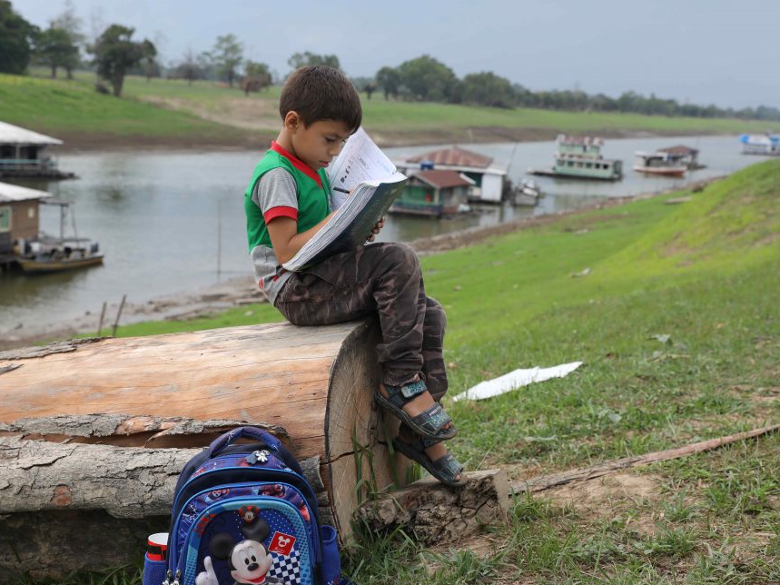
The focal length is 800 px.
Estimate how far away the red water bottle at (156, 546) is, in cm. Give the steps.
Opposite edges: (156, 533), (156, 561)
True size ~ 8.8 cm
Size in the image = 561 - 533 = 28 px
Distance = focal length * true size / size in the image = 800 * 8.8 / 28 = 251.4 cm
